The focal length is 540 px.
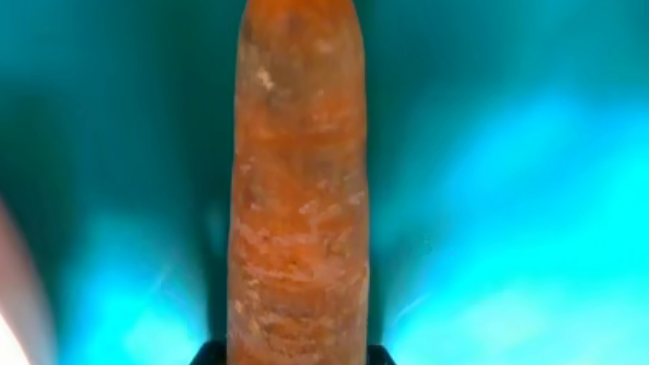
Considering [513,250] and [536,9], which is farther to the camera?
[513,250]

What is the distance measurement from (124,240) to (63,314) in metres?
0.022

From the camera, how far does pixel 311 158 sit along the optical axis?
0.201 ft

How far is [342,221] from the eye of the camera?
0.215ft

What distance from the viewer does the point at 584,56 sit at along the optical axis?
0.072m

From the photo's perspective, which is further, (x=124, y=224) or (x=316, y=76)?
(x=124, y=224)

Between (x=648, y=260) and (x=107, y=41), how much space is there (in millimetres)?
91

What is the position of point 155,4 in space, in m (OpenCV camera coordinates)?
(-0.021, -0.023, 0.066)

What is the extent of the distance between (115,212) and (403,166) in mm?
45

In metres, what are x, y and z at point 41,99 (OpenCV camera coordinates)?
(-0.040, -0.012, 0.073)

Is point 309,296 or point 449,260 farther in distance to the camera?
point 449,260

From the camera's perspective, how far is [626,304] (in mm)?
96

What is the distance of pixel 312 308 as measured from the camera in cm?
6.7

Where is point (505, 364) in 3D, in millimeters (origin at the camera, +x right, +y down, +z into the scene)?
(34, 35, 103)

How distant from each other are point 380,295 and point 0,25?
0.231 ft

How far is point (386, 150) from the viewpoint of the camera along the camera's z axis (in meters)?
0.078

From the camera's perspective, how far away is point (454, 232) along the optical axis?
87 millimetres

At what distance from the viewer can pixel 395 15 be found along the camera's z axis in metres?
0.068

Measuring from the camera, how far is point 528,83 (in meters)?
0.074
